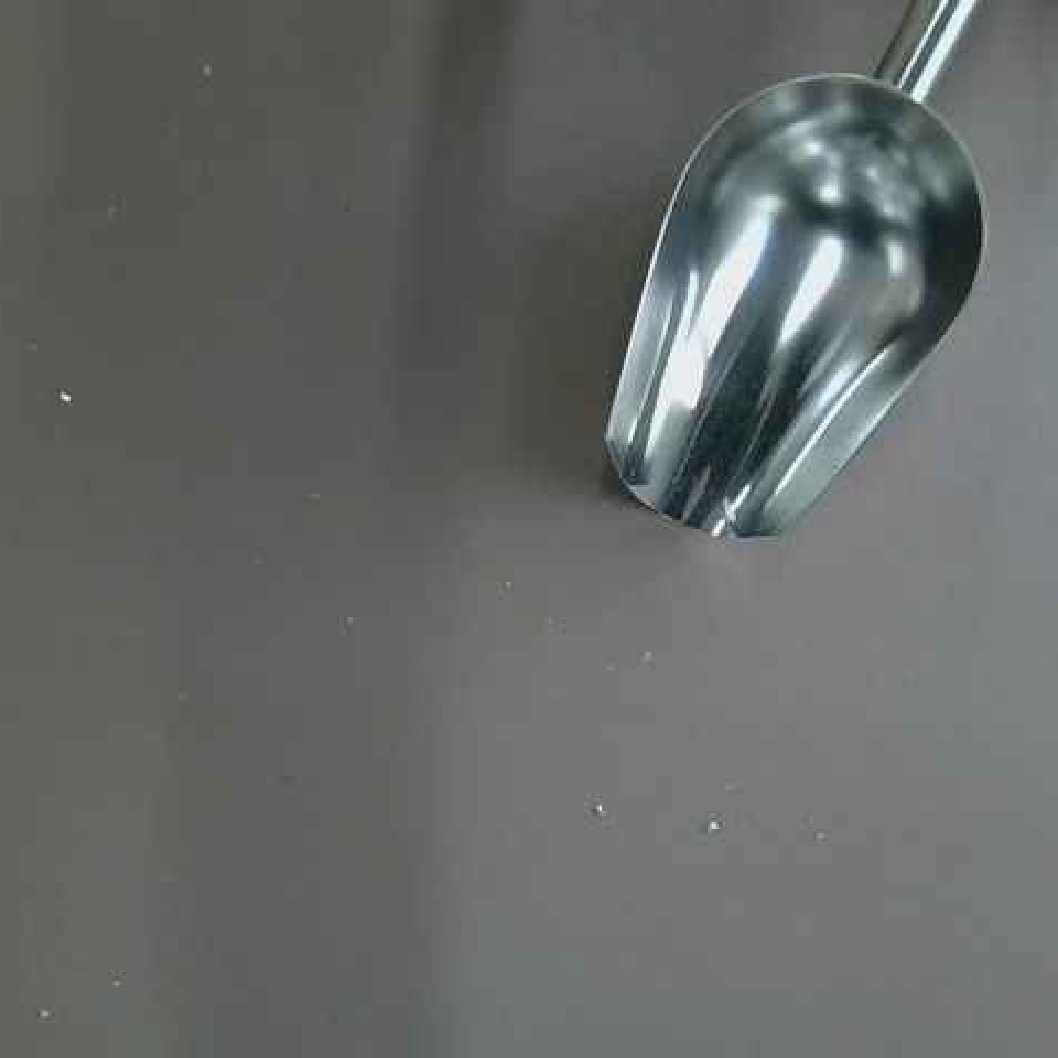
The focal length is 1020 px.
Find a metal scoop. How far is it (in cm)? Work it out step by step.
Location: (812, 270)
Opposite edges: (724, 533), (881, 61)
Apparent span = √((881 − 724)² + (533 − 61)²) = 497 px
Physical span ≈ 15.4 cm
Depth = focal length × physical span / apparent span = 1020 × 15.4 / 497 = 31.6 cm
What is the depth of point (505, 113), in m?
0.35
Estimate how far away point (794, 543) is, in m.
0.35
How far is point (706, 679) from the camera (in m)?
0.35
